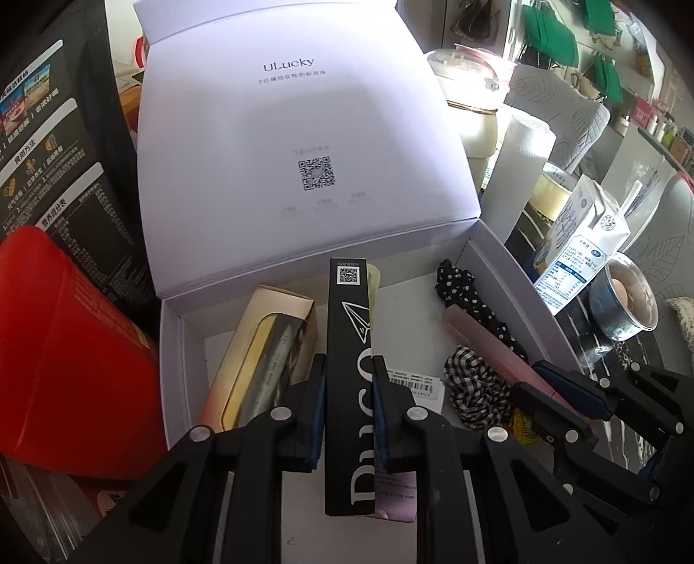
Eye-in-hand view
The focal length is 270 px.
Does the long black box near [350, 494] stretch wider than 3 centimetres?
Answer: No.
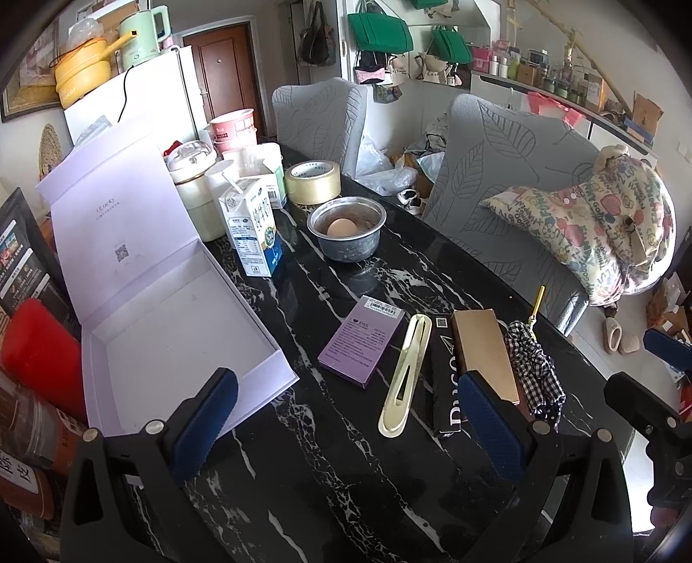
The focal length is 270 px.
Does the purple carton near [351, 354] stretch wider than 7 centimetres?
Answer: No.
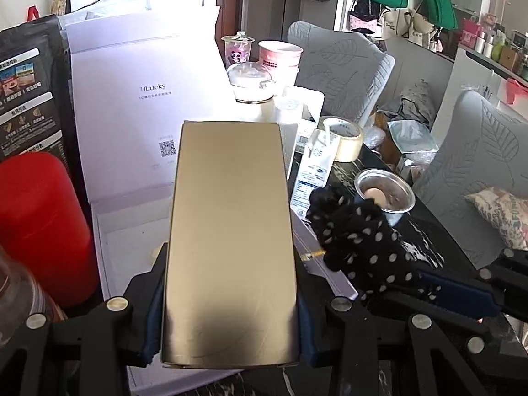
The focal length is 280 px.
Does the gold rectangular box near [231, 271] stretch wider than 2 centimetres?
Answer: Yes.
